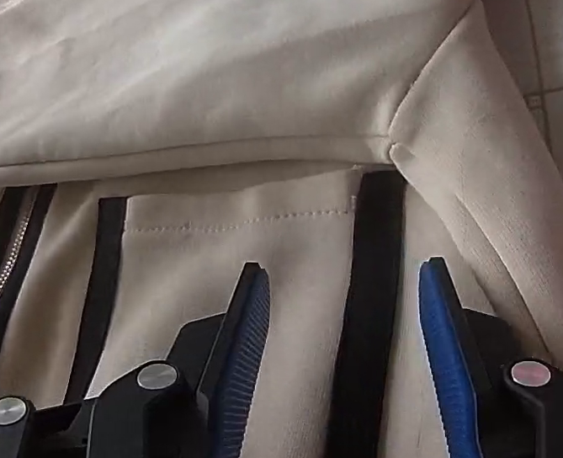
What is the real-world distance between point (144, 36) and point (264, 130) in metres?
0.10

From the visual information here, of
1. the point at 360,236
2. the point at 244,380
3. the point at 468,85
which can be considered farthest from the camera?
the point at 360,236

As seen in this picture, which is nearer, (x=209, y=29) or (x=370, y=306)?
(x=370, y=306)

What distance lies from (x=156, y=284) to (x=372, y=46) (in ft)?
0.36

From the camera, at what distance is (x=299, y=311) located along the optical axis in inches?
6.20

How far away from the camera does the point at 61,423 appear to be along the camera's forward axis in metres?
0.08

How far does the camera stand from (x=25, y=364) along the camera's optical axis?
19.2 cm

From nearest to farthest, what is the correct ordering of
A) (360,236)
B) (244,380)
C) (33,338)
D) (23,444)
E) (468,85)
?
(23,444) → (244,380) → (468,85) → (360,236) → (33,338)

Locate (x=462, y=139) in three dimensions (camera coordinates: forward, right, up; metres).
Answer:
(0.127, 0.047, 0.023)

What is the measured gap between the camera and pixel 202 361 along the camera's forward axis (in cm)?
9.0

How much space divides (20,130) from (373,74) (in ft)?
0.59

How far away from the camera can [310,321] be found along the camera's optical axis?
6.08 inches

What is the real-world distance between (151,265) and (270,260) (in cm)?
4.9

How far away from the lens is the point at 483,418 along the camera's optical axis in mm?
72

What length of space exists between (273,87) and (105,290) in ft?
0.33

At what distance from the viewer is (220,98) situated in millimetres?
174

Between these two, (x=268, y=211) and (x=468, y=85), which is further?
(x=268, y=211)

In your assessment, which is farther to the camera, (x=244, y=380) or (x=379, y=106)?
(x=379, y=106)

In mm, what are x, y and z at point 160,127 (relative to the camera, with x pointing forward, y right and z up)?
(187, -46, 36)

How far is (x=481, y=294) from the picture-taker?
0.13 m

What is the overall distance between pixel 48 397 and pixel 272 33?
164 millimetres

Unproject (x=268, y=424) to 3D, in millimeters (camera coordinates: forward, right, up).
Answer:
(145, -5, -57)

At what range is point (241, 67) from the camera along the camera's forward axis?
6.76 inches
